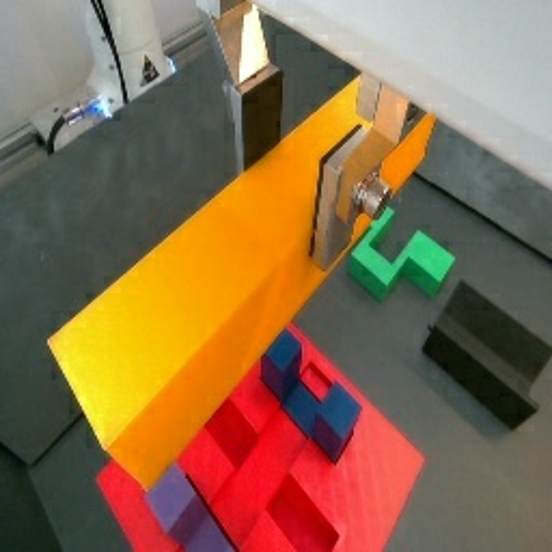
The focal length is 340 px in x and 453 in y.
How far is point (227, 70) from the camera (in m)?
0.14
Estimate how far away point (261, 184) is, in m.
0.15
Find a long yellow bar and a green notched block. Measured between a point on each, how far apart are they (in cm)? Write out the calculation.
Long yellow bar: pixel (147, 363), depth: about 11.0 cm
Green notched block: pixel (423, 261), depth: about 47.5 cm
Offset across the image: about 26.1 cm
Depth offset = 47.5 - 11.0 = 36.5 cm
Total distance = sqrt(offset across the image^2 + depth offset^2) = sqrt(26.1^2 + 36.5^2) = 44.9 cm
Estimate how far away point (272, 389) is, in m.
0.36
